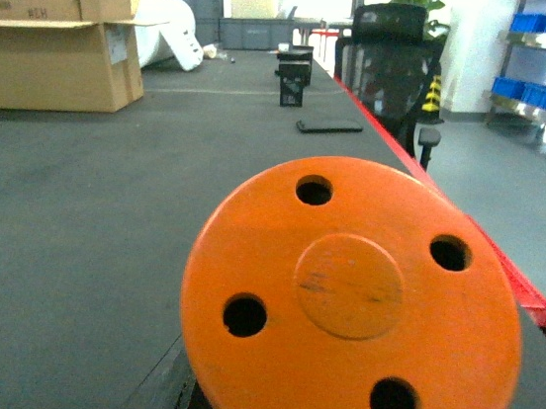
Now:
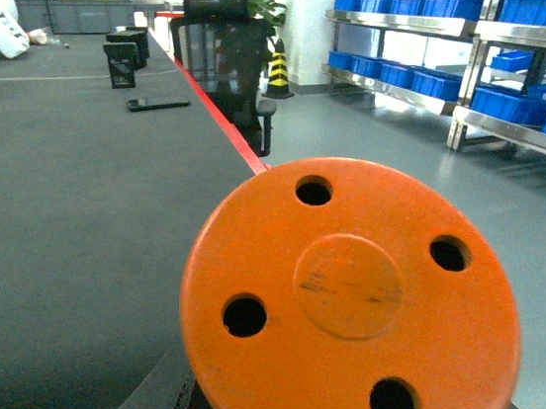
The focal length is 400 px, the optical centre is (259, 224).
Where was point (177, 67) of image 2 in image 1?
[341, 88]
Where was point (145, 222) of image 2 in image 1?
hidden
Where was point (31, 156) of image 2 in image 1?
[211, 170]
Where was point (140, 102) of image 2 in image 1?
[311, 123]
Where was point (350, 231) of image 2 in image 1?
moved
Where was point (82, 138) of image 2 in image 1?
[257, 157]
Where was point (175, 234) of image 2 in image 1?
hidden
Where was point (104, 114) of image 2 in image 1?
[275, 132]
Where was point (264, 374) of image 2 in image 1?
moved
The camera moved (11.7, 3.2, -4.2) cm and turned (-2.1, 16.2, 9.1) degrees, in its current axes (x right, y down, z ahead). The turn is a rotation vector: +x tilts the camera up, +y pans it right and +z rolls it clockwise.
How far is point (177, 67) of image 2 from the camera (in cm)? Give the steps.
In image 1: (341, 88)
Lens distortion: small
Without the rotation = (341, 88) rotated by (2.1, -16.2, -9.1) degrees = (204, 71)
Shift in x = 204 − 177 = 27 px
Pixels from centre = 204 − 259 = -55 px
Depth = (focal length × move right − pixels from centre × move ahead) / shift = (400 × 11.7 − (-55) × (-4.2)) / 27 = (4680 − 231) / 27 = 4449 / 27 = 164.8 cm
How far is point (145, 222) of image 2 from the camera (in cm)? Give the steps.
In image 1: hidden, so can't triangulate
Depth ≈ 56.5 cm
